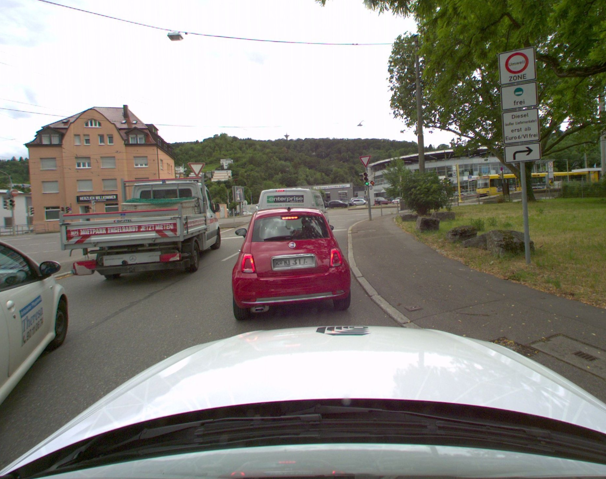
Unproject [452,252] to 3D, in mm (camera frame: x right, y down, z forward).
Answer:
(3711, 333, 7545)

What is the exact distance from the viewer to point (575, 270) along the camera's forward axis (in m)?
4.78

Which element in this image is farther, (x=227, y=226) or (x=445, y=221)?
(x=227, y=226)

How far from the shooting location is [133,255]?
7001 mm

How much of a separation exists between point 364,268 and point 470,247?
295 cm

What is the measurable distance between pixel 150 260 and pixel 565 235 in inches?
393

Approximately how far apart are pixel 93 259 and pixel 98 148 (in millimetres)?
49146

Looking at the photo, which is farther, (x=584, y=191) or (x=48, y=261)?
(x=584, y=191)

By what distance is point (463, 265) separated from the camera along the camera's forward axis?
6331 millimetres

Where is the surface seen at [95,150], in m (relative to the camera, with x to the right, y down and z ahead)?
(-28.88, -12.57, 47.30)

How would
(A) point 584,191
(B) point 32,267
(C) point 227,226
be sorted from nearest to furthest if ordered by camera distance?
1. (B) point 32,267
2. (C) point 227,226
3. (A) point 584,191

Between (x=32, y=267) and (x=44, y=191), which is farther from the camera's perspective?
(x=44, y=191)

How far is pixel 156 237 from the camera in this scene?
6.74 meters

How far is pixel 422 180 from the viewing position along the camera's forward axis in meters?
17.4

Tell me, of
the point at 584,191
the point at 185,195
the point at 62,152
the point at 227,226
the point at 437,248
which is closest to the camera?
the point at 437,248

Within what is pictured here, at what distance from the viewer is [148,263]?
23.5ft

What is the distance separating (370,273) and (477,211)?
14915 millimetres

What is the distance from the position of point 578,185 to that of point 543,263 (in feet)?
101

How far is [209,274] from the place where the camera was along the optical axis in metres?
7.61

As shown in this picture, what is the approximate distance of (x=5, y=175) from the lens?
28923 millimetres

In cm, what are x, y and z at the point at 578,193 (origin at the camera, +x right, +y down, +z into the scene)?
(2593, -418, 2685)

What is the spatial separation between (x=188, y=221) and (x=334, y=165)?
109 feet

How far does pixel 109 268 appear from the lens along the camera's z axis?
6.88 metres
